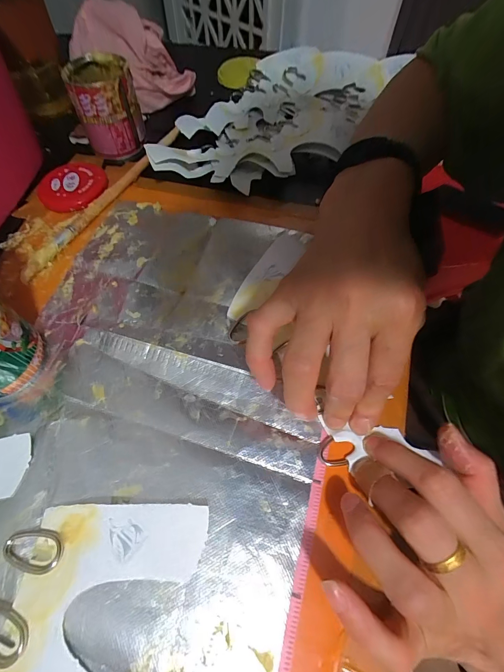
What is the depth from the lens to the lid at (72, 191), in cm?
31.7
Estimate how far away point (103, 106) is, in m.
0.304
